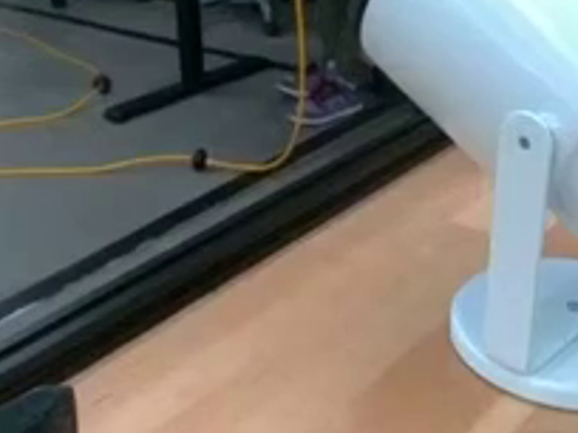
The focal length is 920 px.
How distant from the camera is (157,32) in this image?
3638 millimetres

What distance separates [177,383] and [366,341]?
3.35 inches

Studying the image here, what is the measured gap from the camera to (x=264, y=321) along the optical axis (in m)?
0.41

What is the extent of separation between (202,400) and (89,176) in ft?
7.31

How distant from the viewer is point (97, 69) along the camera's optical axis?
10.731 feet

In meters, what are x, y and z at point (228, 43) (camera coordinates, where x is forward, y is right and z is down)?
(3.354, -0.219, -0.617)

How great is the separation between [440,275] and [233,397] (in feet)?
0.44

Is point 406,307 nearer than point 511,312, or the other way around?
point 511,312

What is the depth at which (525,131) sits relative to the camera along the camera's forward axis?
12.17 inches

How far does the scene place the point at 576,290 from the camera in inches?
15.94

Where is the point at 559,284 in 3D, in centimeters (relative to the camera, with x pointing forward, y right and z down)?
(41.1, 12.2, 3.1)

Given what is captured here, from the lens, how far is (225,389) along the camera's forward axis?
0.37 meters

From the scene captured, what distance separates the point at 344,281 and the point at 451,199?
0.368 feet

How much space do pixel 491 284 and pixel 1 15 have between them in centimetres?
384.8

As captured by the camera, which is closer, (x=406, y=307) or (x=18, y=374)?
(x=18, y=374)

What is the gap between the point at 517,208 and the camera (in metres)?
0.33

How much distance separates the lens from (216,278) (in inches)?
17.57

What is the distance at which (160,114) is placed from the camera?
288.4 centimetres

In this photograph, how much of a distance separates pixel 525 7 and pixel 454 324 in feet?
0.48

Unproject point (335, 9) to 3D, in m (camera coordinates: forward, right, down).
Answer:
(2.361, 0.118, -0.521)
